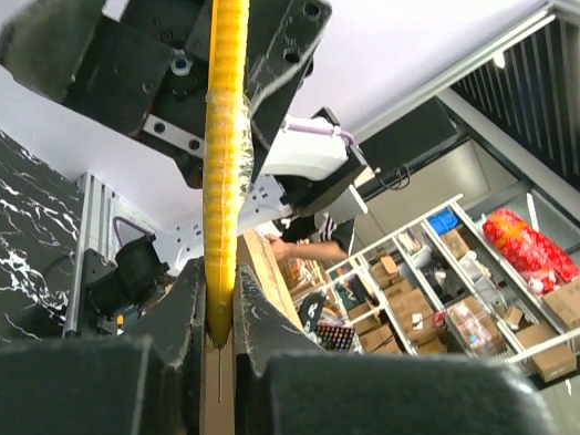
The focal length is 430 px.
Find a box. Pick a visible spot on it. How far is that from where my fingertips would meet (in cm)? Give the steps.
Where the fingertips would meet: pixel (221, 271), depth ≈ 14.9 cm
Box: pixel (453, 239), depth ≈ 411.8 cm
Forward = object depth − fingertip depth = 411.8 − 14.9 = 396.9 cm
Right of the fingertips ≈ 217.0 cm
Down from the fingertips ≈ 21.3 cm
Straight-line distance = √(forward² + right² + down²) = √(396.9² + 217.0² + 21.3²) = 452.8 cm
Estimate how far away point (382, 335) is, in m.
3.929
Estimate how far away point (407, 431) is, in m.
0.031
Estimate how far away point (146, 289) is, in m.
0.613
